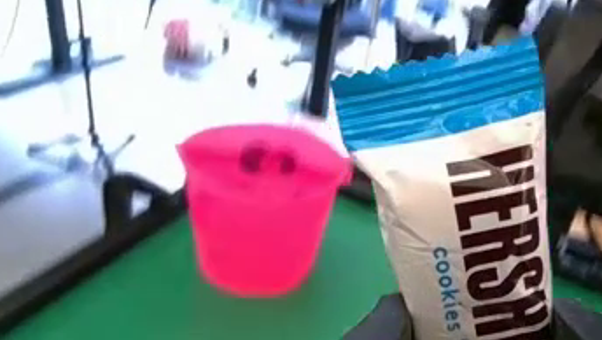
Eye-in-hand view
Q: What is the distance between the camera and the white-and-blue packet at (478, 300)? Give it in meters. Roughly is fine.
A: 0.09 meters.
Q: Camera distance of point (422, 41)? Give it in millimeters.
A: 2997 millimeters.
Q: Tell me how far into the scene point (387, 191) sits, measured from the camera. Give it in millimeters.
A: 91 millimeters.
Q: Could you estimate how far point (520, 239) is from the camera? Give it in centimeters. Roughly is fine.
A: 9 centimeters.
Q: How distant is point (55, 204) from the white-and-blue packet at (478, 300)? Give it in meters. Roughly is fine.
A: 2.18 meters.
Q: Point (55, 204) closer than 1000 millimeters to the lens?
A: No.
